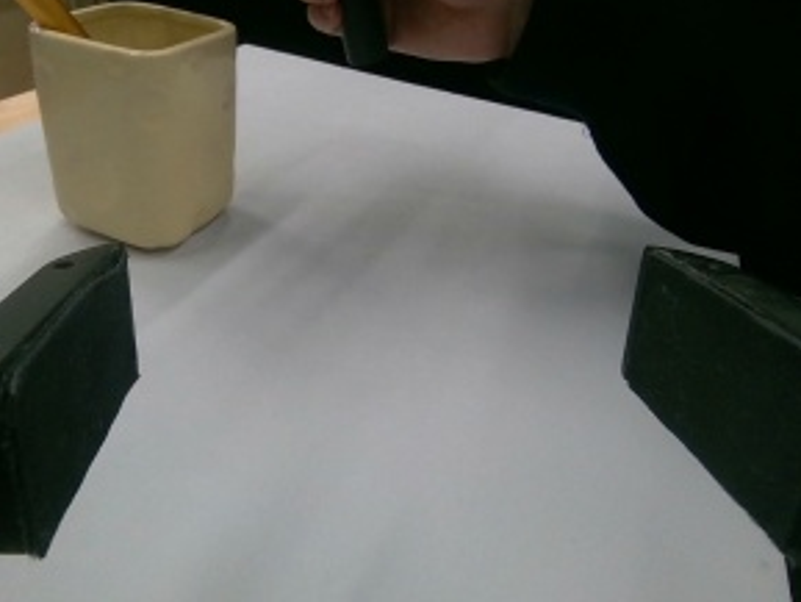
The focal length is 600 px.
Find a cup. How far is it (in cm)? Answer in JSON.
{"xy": [137, 84], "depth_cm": 27.5}
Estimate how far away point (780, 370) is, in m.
0.070
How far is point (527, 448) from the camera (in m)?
0.247
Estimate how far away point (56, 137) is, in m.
0.308
